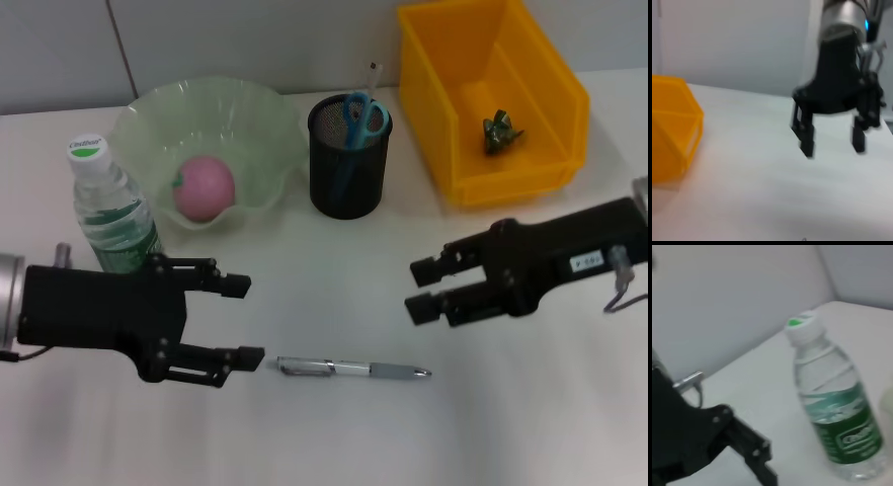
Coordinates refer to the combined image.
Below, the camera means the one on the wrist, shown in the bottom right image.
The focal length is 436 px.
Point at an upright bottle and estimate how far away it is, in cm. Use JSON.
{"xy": [835, 408], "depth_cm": 39.9}
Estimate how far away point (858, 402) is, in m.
0.400
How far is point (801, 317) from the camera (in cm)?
38.2
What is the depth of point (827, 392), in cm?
39.6
